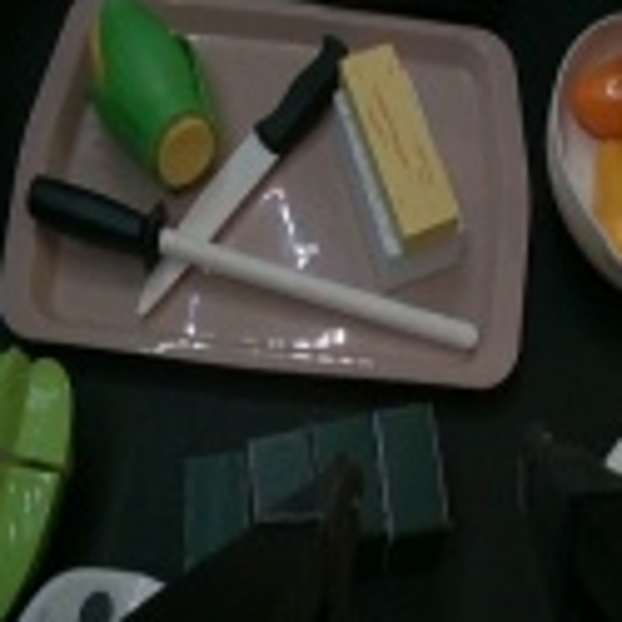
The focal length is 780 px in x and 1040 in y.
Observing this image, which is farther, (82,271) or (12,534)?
(82,271)

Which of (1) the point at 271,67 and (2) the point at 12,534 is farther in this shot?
(1) the point at 271,67

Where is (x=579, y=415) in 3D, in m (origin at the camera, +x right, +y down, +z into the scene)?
(0.109, 0.032, 0.306)

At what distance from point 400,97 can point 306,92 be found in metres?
0.043

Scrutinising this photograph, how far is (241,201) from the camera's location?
0.338 metres

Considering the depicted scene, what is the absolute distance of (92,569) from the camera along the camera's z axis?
0.264 meters

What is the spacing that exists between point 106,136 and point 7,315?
2.97 inches

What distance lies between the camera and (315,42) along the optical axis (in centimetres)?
37.4

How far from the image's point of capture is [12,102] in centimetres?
37.1

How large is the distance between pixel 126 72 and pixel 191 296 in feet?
0.233

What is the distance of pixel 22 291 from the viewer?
0.326m

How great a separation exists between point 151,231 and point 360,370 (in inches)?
3.68

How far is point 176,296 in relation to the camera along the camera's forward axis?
330 mm

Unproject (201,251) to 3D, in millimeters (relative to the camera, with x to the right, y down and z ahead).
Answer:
(-43, -18, 327)

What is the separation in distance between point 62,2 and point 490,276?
22.6 cm

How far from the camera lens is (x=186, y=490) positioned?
26.4cm

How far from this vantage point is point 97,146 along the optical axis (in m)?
0.357

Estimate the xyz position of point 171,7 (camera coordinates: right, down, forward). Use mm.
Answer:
(-63, -105, 377)

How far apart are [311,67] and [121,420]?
0.140m

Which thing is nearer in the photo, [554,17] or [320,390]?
[320,390]

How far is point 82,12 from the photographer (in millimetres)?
378
